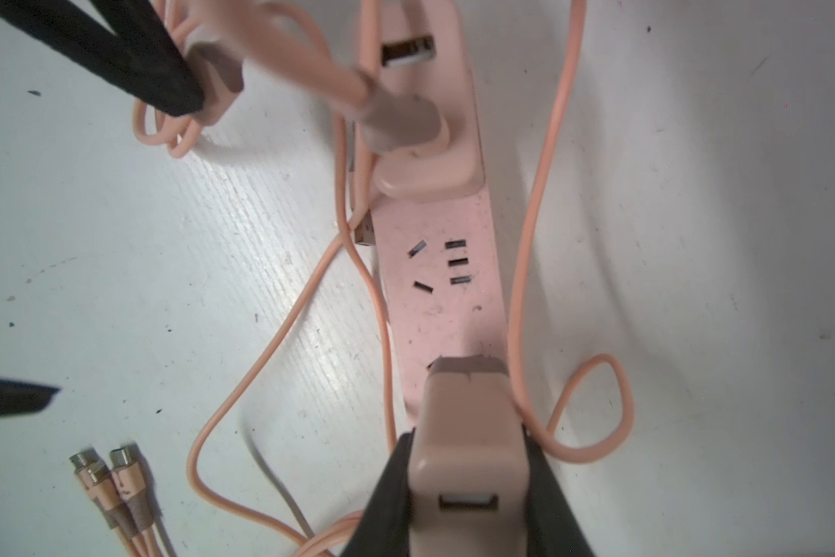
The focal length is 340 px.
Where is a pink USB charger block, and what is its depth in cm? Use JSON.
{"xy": [467, 397], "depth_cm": 8.9}
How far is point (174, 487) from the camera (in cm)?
17.1
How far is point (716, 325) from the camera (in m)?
0.16
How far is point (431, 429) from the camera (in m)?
0.08
